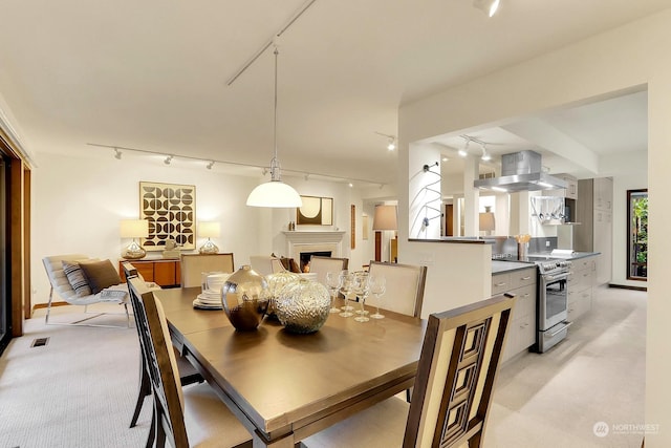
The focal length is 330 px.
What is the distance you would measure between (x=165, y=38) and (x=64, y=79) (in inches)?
46.2

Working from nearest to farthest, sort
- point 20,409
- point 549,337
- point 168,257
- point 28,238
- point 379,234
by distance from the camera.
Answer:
point 20,409 < point 549,337 < point 28,238 < point 168,257 < point 379,234

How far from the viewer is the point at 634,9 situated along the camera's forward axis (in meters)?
1.73

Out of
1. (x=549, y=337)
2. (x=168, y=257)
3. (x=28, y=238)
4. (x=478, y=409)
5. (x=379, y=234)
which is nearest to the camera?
(x=478, y=409)

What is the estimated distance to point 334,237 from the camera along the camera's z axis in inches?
320

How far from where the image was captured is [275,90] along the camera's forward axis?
9.20 feet

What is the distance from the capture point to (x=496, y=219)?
573 cm

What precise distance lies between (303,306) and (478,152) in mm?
3689

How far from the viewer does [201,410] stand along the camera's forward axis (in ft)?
4.59

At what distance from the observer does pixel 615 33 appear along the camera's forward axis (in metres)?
1.89

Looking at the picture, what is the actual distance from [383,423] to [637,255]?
8010 millimetres

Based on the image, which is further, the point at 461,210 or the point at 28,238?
the point at 461,210

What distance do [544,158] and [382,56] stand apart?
11.4ft

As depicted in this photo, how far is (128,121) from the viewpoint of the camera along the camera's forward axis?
3.59m

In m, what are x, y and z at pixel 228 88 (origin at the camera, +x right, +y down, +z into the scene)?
(-0.89, -1.12, 2.78)

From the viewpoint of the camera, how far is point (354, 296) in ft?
6.16

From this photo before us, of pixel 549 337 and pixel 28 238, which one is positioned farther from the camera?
pixel 28 238

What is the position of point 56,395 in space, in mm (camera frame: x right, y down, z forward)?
(-2054, 1257, 2461)

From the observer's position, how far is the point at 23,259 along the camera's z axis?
403cm

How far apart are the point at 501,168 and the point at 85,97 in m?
4.67

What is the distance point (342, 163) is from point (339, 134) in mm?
1783

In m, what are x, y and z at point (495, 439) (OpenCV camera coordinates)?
(0.93, 1.25, 1.94)

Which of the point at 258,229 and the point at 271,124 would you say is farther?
the point at 258,229
